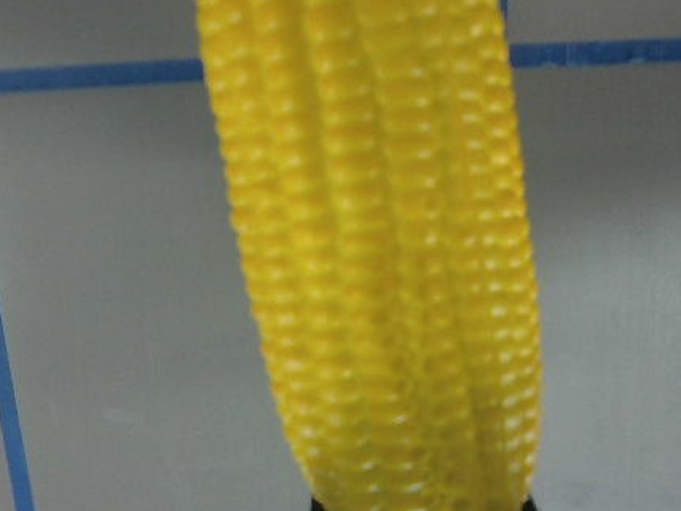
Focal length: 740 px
Say which is more distant from the camera: pixel (535, 308) or pixel (145, 200).
Pixel (145, 200).
Find the distance between pixel (492, 344) and pixel (145, 200). Give it in centimeters.
22.8 cm.
In this picture, how far from the camera is pixel (289, 163), in centimeters?
11.8 cm.
What is the direct line distance between pixel (289, 163) and pixel (496, 261), in centimeters?
3.8 cm.
What's the depth of pixel (492, 344) in this frame, in centimeters?
12.3 cm.
whats closer to the camera pixel (496, 261) or pixel (123, 329)
Pixel (496, 261).
